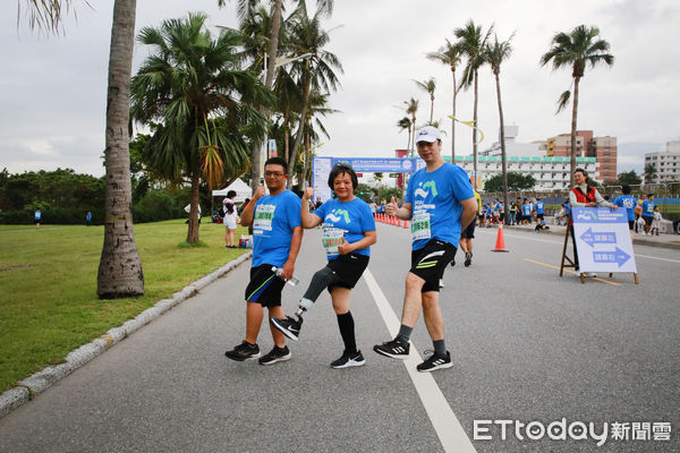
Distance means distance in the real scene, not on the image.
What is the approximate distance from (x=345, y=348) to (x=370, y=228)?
1227mm

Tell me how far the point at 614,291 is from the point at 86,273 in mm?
10108

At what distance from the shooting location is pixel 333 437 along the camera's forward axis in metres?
2.79

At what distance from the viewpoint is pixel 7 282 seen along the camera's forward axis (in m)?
8.89

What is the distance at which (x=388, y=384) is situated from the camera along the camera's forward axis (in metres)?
3.63

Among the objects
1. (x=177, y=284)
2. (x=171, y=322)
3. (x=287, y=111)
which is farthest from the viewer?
(x=287, y=111)

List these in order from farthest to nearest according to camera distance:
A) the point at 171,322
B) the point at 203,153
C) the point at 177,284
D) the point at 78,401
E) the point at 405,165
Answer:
1. the point at 405,165
2. the point at 203,153
3. the point at 177,284
4. the point at 171,322
5. the point at 78,401

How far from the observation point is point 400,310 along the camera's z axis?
629 cm

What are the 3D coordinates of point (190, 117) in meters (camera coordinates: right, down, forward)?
(-4.69, -3.44, 14.80)

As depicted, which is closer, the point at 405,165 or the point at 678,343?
the point at 678,343

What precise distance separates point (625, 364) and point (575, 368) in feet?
1.54

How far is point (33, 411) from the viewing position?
333 centimetres

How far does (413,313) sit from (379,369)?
2.04ft

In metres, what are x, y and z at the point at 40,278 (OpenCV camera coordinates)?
(-6.01, 1.03, 9.45)

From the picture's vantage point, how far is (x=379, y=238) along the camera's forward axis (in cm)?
2158

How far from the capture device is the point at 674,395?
3.29 metres

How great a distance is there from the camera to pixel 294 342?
4.88 meters

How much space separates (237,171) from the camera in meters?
15.1

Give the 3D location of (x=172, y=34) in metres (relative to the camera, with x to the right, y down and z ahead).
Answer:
(-5.05, -5.81, 14.23)

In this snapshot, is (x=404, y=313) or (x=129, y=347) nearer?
(x=404, y=313)

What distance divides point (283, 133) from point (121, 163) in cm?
3392

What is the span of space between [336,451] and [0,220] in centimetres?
5585

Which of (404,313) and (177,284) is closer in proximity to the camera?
(404,313)
